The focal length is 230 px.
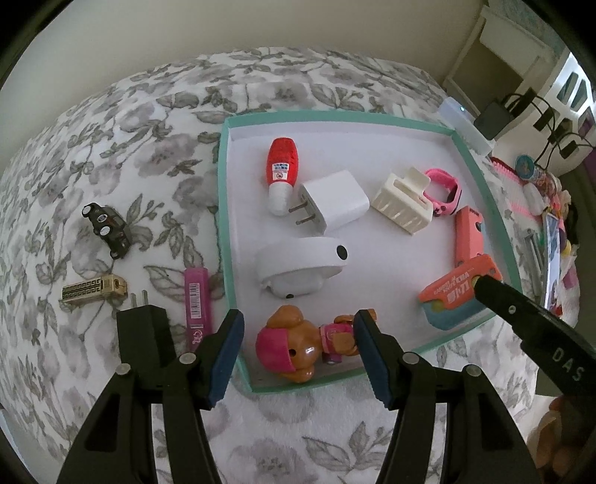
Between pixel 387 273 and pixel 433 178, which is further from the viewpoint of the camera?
pixel 433 178

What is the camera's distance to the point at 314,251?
0.13 meters

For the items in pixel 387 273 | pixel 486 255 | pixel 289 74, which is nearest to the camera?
pixel 486 255

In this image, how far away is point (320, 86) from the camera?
0.776 ft

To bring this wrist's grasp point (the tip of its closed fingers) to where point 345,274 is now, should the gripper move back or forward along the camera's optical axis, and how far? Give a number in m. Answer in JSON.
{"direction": "forward", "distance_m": 0.046}

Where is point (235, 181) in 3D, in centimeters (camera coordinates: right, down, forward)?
(-5.5, -6.6, 19.2)

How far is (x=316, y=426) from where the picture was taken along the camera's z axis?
0.14 m

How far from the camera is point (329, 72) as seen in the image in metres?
0.27

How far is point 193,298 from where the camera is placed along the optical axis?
154 mm

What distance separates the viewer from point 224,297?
0.546 ft

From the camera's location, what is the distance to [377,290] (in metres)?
0.17

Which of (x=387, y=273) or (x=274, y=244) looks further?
(x=387, y=273)

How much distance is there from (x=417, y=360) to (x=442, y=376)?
0.01 metres

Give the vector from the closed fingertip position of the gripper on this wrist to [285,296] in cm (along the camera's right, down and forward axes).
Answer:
(-0.8, -0.6, 3.3)

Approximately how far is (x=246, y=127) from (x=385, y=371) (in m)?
0.23

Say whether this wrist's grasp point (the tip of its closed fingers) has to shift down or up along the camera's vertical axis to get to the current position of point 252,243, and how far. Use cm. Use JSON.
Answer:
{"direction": "up", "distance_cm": 4.5}

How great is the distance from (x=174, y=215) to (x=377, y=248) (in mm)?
180

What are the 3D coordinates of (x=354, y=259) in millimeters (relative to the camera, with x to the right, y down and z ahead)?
(46, 3, 181)

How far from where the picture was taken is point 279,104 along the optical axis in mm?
233

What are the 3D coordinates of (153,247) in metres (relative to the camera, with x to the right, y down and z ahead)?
(-0.126, -0.007, 0.172)

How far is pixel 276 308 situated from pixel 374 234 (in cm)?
10.2

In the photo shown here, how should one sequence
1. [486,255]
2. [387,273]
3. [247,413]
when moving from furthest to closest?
[387,273]
[247,413]
[486,255]

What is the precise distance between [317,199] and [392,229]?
3.09 inches

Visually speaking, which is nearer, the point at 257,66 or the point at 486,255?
the point at 486,255

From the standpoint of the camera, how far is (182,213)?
0.601ft

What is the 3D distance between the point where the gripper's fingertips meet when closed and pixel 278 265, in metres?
0.03

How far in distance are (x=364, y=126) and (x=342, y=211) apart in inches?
5.07
